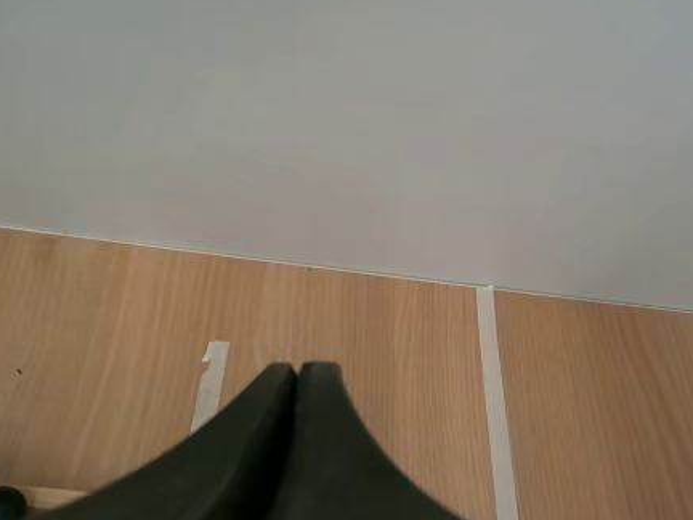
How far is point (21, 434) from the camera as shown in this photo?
324 mm

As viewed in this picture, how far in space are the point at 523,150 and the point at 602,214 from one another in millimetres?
75

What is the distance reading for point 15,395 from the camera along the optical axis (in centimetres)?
33.4

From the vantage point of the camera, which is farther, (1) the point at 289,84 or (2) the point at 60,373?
(2) the point at 60,373

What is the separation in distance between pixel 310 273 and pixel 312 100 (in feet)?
0.462

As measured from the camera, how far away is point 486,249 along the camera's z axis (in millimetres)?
380

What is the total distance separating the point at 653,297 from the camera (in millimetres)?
417

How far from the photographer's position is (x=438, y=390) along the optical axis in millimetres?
370

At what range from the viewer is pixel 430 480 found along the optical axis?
340 millimetres

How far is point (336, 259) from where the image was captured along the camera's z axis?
0.398 meters

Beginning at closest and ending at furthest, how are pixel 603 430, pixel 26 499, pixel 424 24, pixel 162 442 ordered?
1. pixel 424 24
2. pixel 26 499
3. pixel 162 442
4. pixel 603 430

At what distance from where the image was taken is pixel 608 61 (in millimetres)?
260

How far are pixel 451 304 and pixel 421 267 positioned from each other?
3.2 cm

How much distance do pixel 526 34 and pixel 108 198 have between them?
24.4 cm

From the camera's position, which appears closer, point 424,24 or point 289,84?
point 424,24

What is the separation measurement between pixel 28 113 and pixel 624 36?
280 mm

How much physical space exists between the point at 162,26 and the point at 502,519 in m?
0.295

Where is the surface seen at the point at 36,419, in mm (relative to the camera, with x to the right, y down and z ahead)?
(-158, 81, 328)

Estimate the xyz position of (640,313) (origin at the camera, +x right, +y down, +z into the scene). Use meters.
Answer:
(0.204, 0.037, 0.423)

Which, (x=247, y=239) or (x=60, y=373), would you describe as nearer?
(x=60, y=373)

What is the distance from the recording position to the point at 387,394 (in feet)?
1.194

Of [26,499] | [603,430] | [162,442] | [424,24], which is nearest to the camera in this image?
[424,24]

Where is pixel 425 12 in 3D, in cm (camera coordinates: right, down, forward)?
(3.2, -10.1, 24.6)
